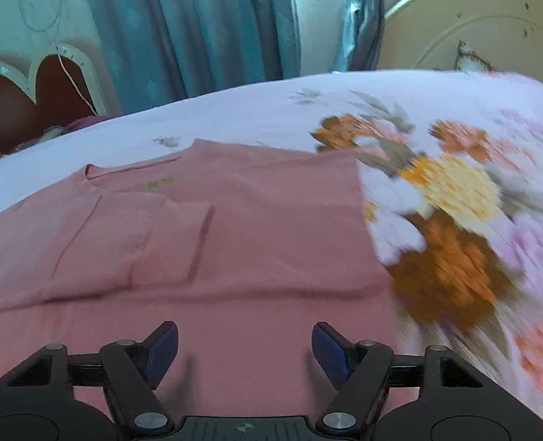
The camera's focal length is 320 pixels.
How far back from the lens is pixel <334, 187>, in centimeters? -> Around 31.2cm.
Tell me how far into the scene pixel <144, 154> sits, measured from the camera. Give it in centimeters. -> Around 43.3cm.
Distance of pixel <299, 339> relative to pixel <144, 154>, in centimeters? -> Around 35.7cm.
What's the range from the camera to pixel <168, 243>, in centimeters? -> Around 27.3cm.
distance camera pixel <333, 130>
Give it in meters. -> Around 0.416m.
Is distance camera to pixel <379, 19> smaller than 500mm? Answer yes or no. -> No.
